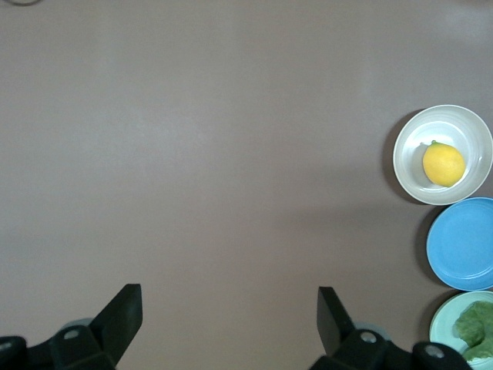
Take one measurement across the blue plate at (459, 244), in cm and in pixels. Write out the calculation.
Actual size: about 18.7 cm
Edge pixels: (459, 202), (459, 289)
Size in the image = 289 - 202 = 87 px
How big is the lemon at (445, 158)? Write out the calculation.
Actual size: about 7.3 cm
Edge pixels: (437, 183), (450, 145)
Size in the image = sqrt((450 - 437)^2 + (183 - 145)^2) = 40 px
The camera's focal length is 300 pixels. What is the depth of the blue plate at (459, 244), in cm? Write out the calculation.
Depth = focal length * actual size / size in the image = 300 * 18.7 / 87 = 64.5 cm
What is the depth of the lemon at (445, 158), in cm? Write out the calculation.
Depth = focal length * actual size / size in the image = 300 * 7.3 / 40 = 54.8 cm
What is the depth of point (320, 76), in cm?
59.4
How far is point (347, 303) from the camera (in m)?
0.65
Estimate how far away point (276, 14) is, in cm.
58.2
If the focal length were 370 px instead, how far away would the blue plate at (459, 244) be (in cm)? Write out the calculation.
Depth = focal length * actual size / size in the image = 370 * 18.7 / 87 = 79.5 cm
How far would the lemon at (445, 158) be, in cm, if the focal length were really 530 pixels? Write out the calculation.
Depth = focal length * actual size / size in the image = 530 * 7.3 / 40 = 96.7 cm
